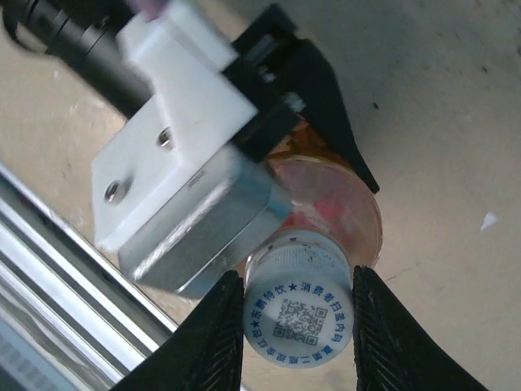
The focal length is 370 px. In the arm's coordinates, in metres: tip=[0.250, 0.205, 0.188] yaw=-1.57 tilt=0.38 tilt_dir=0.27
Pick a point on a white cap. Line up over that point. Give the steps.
White cap: at (299, 315)
Spot straight below the gripper: (299, 288)
Error right in the image ≈ 0.000 m
Error up in the image ≈ -0.004 m
Image right, in the arm's axes = (cos(yaw), sin(yaw)) = (cos(-1.57), sin(-1.57)) = (0.001, -1.000)
Image up, in the arm's axes = (-sin(yaw), cos(yaw)) = (1.000, 0.001)
Move = error right × image right + error up × image up = 0.000 × (0.001, -1.000) + (-0.004) × (1.000, 0.001) = (-0.004, 0.000) m
New position = tip + move = (0.250, 0.205) + (-0.004, 0.000) = (0.246, 0.205) m
Distance to move = √((-0.004)² + 0.000²) = 0.004 m
Lined up before the move (within 0.02 m)? 0.004 < 0.02, so yes
